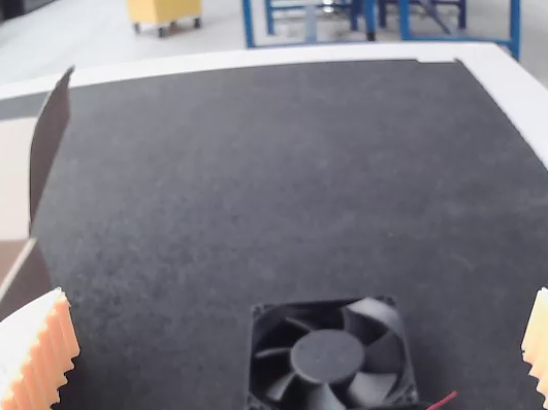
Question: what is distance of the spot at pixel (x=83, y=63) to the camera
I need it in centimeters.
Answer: ~331.4 centimeters

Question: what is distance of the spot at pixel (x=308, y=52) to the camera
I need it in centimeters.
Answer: ~96.0 centimeters

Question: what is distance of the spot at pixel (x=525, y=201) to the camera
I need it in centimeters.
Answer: ~50.1 centimeters

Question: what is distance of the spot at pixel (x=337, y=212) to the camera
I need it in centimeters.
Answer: ~49.7 centimeters

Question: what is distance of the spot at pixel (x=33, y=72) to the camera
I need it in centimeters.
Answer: ~325.7 centimeters

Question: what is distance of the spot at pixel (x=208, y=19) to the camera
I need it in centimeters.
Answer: ~408.2 centimeters

